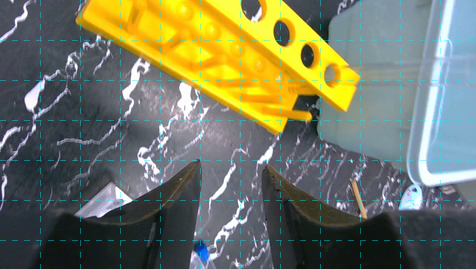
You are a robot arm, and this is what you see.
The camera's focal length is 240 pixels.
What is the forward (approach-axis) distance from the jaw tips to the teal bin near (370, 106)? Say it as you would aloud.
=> four inches
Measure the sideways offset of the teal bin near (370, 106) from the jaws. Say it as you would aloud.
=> right by six inches
